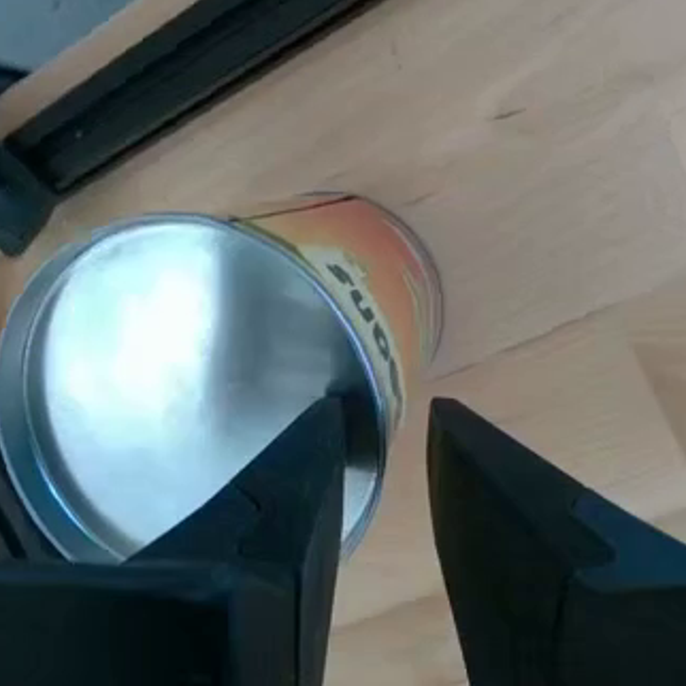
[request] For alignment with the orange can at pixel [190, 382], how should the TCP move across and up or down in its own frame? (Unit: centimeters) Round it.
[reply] left by 3 / up by 0
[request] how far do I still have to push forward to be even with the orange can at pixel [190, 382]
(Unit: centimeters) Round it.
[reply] 1
